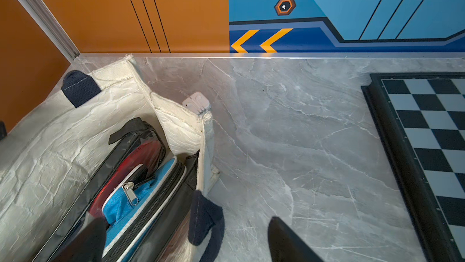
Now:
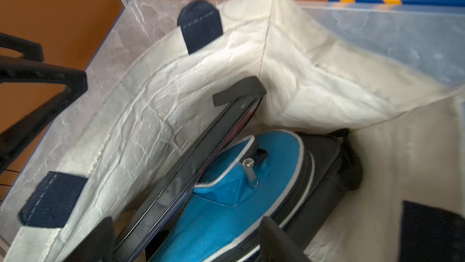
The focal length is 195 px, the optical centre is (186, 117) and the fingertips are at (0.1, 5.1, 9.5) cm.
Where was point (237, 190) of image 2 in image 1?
[118, 209]
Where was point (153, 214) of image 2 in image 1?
[51, 245]
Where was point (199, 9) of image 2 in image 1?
[74, 77]
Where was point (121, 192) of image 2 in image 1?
[21, 230]
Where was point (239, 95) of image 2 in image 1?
[125, 133]
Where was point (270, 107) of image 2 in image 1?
[166, 139]
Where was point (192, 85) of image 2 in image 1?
[89, 129]
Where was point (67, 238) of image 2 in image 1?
out of view
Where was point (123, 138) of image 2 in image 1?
[19, 179]
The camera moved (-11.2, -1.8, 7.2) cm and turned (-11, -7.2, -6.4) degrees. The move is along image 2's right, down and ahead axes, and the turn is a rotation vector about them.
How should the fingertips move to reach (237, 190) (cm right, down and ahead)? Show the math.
Same point in image 1: (118, 209)
Lens distortion: small
With the camera's turn undone = (118, 209) rotated by (11, 7.2, 6.4) degrees = (141, 158)
Parallax in x = 141 - 237 = -96 px
Pixels from centre = 141 - 186 = -45 px
Depth = (focal length · move right - pixels from centre · move ahead) / parallax = (195 · (-11.2) - (-45) · 7.2) / (-96) = (-2184 - (-324)) / (-96) = -1860 / (-96) = 19.4 cm
Right of the camera ≈ 5.1 cm
Down from the camera ≈ 6.8 cm
From the fingertips = (right, down, depth) - fingertips = (5.1, 6.8, 19.4) - (0.1, 5.1, 9.5) = (5.0, 1.7, 9.9) cm
Would closing now pinch that exact spot? no
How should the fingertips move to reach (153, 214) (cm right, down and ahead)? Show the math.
Same point in image 1: (51, 245)
Lens distortion: small
With the camera's turn undone = (51, 245) rotated by (11, 7.2, 6.4) degrees = (85, 178)
Parallax in x = 85 - 153 = -68 px
Pixels from centre = 85 - 186 = -101 px
Depth = (focal length · move right - pixels from centre · move ahead) / parallax = (195 · (-11.2) - (-101) · 7.2) / (-68) = (-2184 - (-727.2)) / (-68) = -1456.8 / (-68) = 21.4 cm
Right of the camera ≈ -3.6 cm
Down from the camera ≈ 9.9 cm
From the fingertips = (right, down, depth) - fingertips = (-3.6, 9.9, 21.4) - (0.1, 5.1, 9.5) = (-3.7, 4.8, 11.9) cm
Would closing now pinch that exact spot? no
